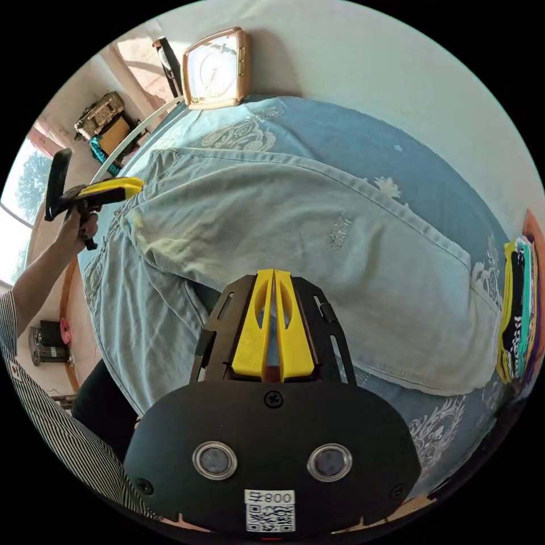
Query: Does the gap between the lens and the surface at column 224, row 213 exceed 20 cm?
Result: Yes
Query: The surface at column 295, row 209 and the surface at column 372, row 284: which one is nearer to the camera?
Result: The surface at column 372, row 284
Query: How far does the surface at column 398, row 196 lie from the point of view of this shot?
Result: 20.0 cm
